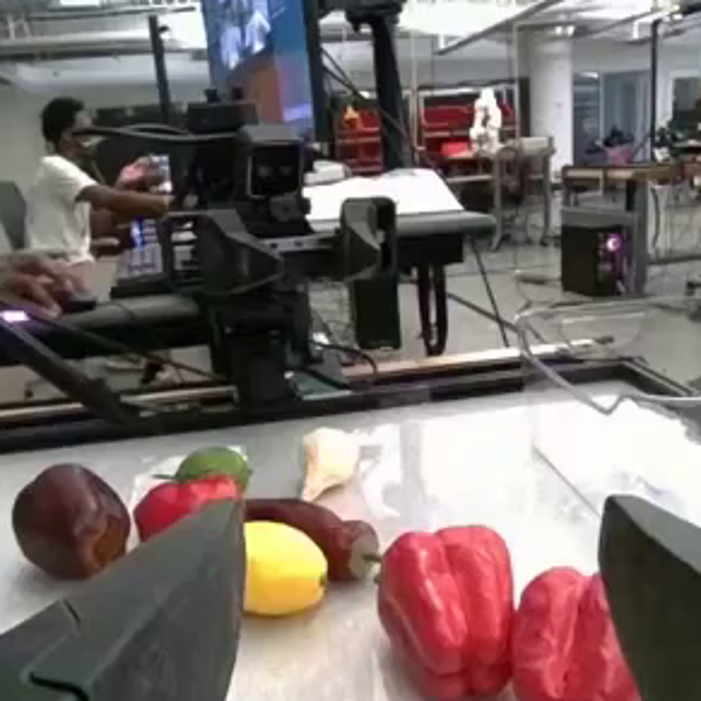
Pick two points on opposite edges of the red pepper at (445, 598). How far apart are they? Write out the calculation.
Real size ≈ 7.8 cm
Endpoints: (445, 531), (445, 699)
Size in pixels = 699 - 531 = 168 px
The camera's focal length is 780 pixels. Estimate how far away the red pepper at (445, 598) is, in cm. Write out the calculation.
Depth = focal length × real size / size in pixels = 780 × 7.8 / 168 = 36.2 cm
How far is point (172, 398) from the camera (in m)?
0.860
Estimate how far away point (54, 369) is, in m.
0.763
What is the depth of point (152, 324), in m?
1.154
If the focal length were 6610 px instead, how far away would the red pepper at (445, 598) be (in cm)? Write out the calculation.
Depth = focal length × real size / size in pixels = 6610 × 7.8 / 168 = 306.9 cm
